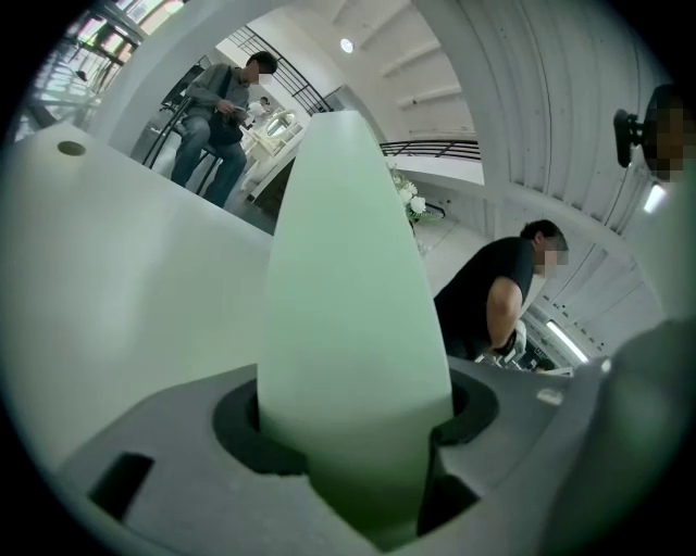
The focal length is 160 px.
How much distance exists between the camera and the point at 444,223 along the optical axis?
10.198ft

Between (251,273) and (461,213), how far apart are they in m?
3.486

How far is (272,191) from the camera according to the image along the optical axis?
222.9cm

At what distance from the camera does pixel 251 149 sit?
1726 millimetres

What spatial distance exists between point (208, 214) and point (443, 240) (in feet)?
11.381

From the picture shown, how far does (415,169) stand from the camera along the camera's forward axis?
2.436 meters

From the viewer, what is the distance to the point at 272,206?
94.99 inches

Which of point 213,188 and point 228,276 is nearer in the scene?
point 228,276

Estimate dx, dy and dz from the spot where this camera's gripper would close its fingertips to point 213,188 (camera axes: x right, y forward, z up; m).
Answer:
(-0.952, 0.737, 0.655)

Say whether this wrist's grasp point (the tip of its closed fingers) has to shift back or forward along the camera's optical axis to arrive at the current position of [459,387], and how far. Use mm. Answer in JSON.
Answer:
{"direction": "back", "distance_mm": 49}

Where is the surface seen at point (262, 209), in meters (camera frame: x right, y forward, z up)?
(-1.407, 2.305, 1.062)

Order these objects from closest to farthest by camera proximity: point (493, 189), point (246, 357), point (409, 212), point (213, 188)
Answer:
point (246, 357)
point (409, 212)
point (213, 188)
point (493, 189)

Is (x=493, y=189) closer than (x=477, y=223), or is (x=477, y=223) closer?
(x=493, y=189)

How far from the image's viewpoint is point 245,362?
157 mm

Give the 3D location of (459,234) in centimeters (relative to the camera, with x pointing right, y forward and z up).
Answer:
(208.6, 279.5, 81.4)

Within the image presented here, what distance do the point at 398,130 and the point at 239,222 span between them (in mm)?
7881

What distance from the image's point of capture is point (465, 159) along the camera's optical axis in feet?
7.005

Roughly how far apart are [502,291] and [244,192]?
3013mm

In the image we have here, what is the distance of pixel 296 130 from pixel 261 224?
10.188ft

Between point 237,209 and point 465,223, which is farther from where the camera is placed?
point 465,223

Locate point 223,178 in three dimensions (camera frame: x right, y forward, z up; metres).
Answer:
(-0.878, 0.857, 0.670)

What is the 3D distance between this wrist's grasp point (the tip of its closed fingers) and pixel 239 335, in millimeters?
165

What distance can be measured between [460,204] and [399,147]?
97.89 inches

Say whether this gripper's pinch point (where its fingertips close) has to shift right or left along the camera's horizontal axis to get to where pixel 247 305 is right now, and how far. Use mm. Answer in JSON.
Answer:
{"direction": "left", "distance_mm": 168}

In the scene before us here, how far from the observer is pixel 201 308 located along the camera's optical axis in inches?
6.08

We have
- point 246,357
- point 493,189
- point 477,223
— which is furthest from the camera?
point 477,223

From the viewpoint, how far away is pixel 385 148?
4019mm
